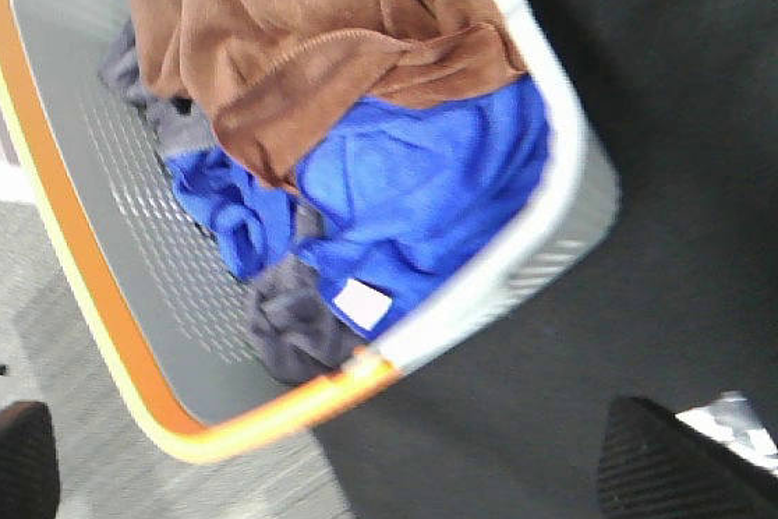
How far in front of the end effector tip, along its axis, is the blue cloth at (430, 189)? 28.8cm
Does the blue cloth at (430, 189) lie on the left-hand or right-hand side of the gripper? right
